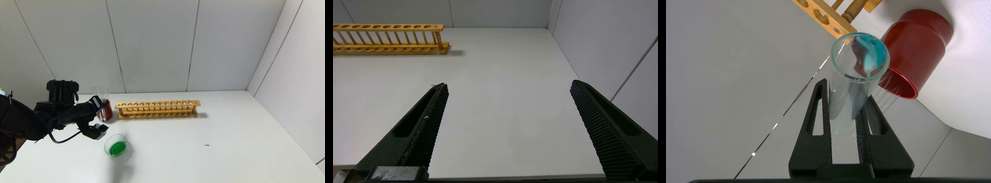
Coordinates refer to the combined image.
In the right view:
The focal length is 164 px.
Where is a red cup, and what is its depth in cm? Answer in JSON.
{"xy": [917, 48], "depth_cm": 18.3}
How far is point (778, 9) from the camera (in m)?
0.371
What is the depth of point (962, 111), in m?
0.349
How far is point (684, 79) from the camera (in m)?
0.346
